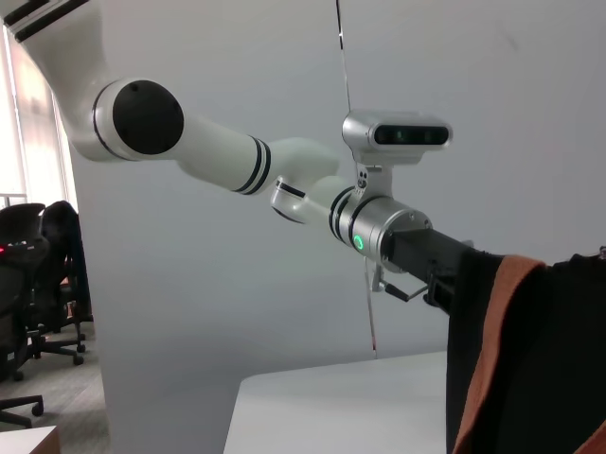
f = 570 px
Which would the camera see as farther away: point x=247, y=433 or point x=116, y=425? point x=116, y=425
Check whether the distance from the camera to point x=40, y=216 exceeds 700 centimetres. no
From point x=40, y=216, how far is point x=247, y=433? approx. 261.7 centimetres
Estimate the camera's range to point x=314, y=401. approx. 73.6 centimetres
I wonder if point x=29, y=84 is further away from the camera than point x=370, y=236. yes
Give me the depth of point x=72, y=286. approx. 345.0 centimetres
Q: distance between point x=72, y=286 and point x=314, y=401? approx. 306.6 centimetres
